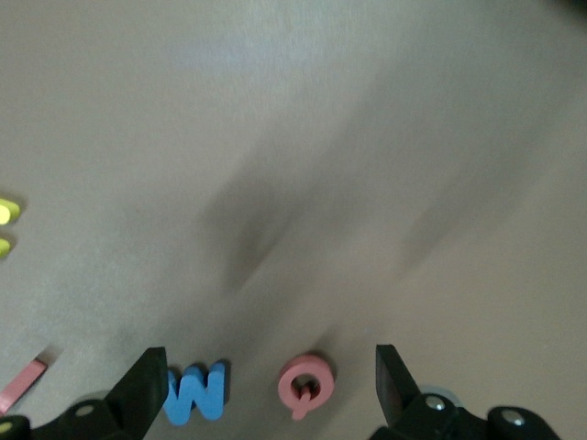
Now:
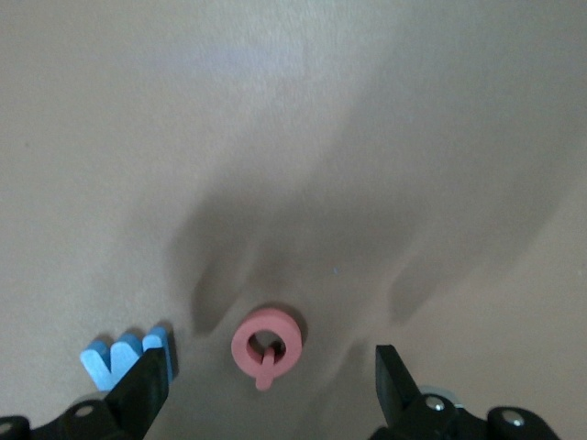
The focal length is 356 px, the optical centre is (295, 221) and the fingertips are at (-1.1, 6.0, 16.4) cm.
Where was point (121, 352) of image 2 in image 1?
[189, 384]
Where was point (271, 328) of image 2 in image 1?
[309, 371]
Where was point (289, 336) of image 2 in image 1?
[324, 379]
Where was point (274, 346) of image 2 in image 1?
[309, 384]
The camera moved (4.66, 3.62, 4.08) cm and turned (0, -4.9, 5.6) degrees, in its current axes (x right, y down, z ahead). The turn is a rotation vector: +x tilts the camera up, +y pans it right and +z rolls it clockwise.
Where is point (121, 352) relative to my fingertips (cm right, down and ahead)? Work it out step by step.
Match in image 1: (189, 384)
Lens distortion: small
Corrected for the turn = (189, 384) rotated by (0, 4.9, -5.6) degrees = (237, 389)
Parallax in x = 237 - 121 = 116 px
Pixels from centre = 237 - 295 = -58 px
Depth = (focal length * move right - pixels from centre * move ahead) / parallax = (356 * 4.66 - (-58) * 4.08) / 116 = (1658.96 - (-236.64)) / 116 = 1895.6 / 116 = 16.3 cm
Right of the camera = (x - centre x) * depth / focal length = (121 - 295) * 16.3 / 356 = -8.0 cm
Down from the camera = (y - centre y) * depth / focal length = (352 - 221) * 16.3 / 356 = 6.0 cm
From the fingertips = (right, down, depth) - fingertips = (-8.0, 6.0, 16.3) - (-1.1, 6.0, 16.4) = (-6.9, 0.0, -0.1) cm
Between the fingers? no
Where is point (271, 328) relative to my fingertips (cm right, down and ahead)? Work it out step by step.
Match in image 1: (309, 371)
Lens distortion: small
Corrected for the turn = (309, 371) rotated by (0, 4.9, -5.6) degrees = (354, 369)
Parallax in x = 354 - 271 = 83 px
Pixels from centre = 354 - 295 = 59 px
Depth = (focal length * move right - pixels from centre * move ahead) / parallax = (356 * 4.66 - 59 * 4.08) / 83 = (1658.96 - 240.72) / 83 = 1418.24 / 83 = 17.1 cm
Right of the camera = (x - centre x) * depth / focal length = (271 - 295) * 17.1 / 356 = -1.2 cm
Down from the camera = (y - centre y) * depth / focal length = (328 - 221) * 17.1 / 356 = 5.1 cm
From the fingertips = (right, down, depth) - fingertips = (-1.2, 5.1, 17.1) - (-1.1, 6.0, 16.4) = (-0.1, -0.9, 0.7) cm
Between the fingers? maybe
